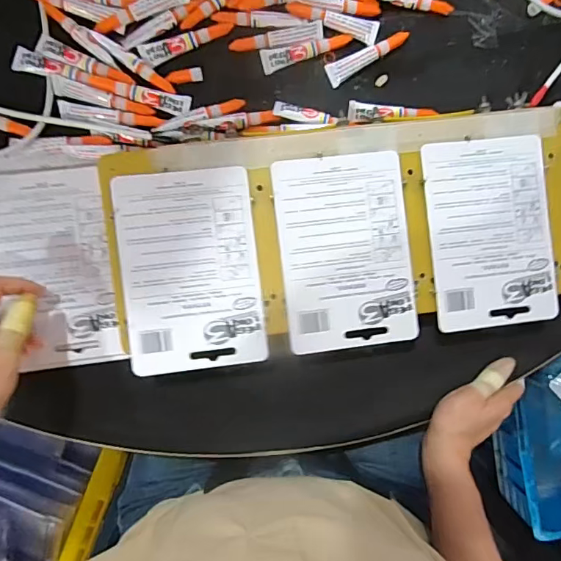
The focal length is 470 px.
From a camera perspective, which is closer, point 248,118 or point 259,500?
point 259,500

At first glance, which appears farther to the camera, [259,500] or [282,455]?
[282,455]

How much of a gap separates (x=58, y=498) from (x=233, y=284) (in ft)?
1.205

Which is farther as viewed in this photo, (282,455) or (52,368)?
(282,455)

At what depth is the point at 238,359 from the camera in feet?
1.321

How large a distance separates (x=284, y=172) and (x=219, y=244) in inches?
3.23

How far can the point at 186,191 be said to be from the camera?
400 mm

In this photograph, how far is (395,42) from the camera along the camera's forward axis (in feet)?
1.409

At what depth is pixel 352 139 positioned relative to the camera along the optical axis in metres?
0.399

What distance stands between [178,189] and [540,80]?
1.163 feet

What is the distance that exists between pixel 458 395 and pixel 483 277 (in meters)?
0.115

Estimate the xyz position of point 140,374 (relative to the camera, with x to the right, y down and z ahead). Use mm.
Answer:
(-114, 77, 402)

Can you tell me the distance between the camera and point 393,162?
0.400m

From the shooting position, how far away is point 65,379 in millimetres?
447

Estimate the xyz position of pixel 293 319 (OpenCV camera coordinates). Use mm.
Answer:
(12, 33, 401)

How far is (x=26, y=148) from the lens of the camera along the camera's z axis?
426 mm

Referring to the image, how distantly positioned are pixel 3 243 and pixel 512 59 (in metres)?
0.494

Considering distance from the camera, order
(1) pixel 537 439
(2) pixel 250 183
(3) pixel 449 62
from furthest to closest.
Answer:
(1) pixel 537 439, (3) pixel 449 62, (2) pixel 250 183

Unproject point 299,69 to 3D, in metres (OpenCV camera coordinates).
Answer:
(0.019, -0.196, 0.436)

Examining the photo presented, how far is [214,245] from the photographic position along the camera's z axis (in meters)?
0.399

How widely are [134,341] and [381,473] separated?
28.9cm

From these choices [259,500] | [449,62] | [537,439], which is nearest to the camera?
[259,500]

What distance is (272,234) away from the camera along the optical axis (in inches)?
15.77
